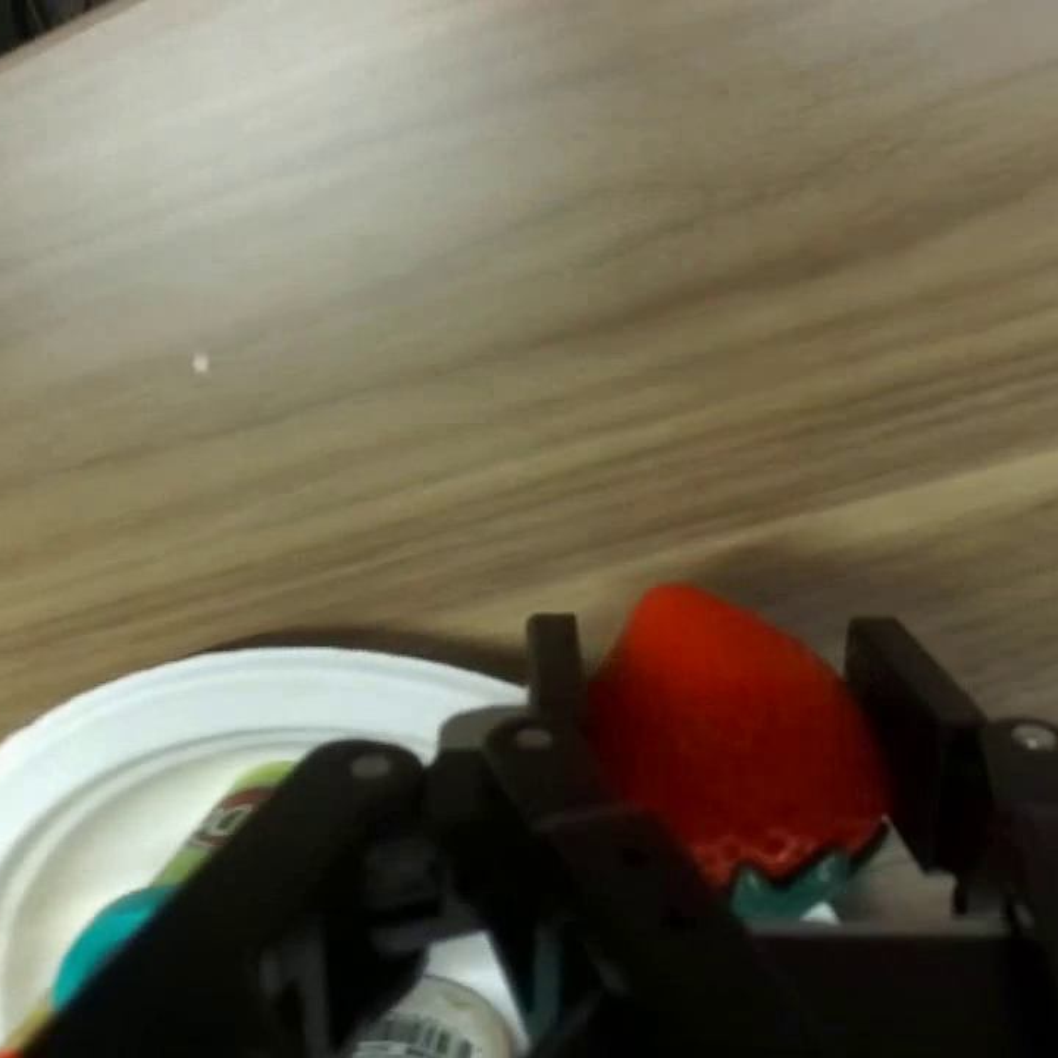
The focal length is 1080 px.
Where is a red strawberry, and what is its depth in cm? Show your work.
Pixel: (731, 735)
Endpoints: (622, 630), (862, 867)
Apparent size = sqrt((862 - 622)^2 + (867 - 630)^2) = 337 px
Real size ≈ 4.8 cm
Distance from the camera = focal length * real size / apparent size = 1080 * 4.8 / 337 = 15.4 cm
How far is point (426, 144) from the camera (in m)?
0.18
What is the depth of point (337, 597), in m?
0.21
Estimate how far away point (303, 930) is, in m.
0.10
